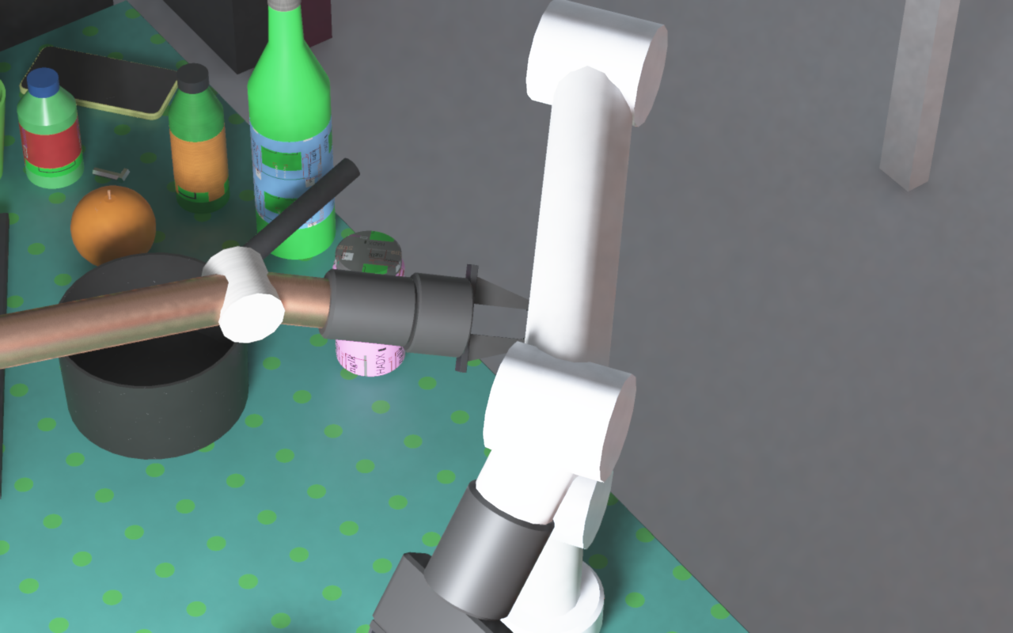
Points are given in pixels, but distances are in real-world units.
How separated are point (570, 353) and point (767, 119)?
7.885ft

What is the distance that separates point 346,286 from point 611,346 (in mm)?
1564

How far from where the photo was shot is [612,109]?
1.832 metres

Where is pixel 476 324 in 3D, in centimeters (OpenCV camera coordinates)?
(-4.2, 1.1, 376.4)

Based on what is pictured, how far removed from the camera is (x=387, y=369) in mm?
2423

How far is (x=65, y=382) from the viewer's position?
2349 mm

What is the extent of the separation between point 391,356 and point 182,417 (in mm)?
208

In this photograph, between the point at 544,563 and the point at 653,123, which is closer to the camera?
the point at 544,563

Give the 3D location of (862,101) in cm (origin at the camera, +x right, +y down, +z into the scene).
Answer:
(55.4, -33.5, 412.1)

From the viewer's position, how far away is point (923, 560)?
136.69 inches

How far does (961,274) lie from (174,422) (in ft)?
5.930

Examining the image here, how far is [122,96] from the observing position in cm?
268.9

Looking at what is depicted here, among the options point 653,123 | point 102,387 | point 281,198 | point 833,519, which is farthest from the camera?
point 653,123

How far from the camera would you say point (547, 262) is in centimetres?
177.5

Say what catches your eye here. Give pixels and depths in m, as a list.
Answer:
- phone (109, 82): 2.704 m
- hex key (111, 174): 2.609 m

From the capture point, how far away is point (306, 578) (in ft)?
7.423

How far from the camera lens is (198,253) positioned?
8.339 feet
